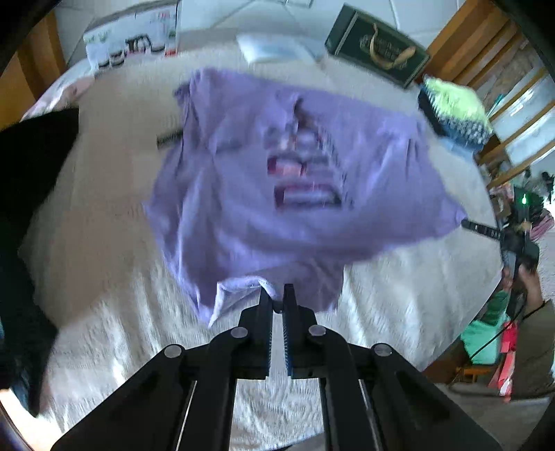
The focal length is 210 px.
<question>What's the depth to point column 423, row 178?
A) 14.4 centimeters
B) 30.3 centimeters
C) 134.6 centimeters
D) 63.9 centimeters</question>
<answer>B) 30.3 centimeters</answer>
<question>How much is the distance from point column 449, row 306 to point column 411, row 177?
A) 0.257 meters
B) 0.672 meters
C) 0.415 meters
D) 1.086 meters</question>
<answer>A) 0.257 meters</answer>
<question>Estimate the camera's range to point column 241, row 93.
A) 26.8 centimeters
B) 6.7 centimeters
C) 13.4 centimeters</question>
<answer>A) 26.8 centimeters</answer>
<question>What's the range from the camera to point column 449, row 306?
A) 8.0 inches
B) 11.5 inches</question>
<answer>B) 11.5 inches</answer>
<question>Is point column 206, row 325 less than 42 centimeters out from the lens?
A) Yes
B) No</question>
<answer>A) Yes</answer>
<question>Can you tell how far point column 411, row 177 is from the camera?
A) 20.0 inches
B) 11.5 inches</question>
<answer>B) 11.5 inches</answer>
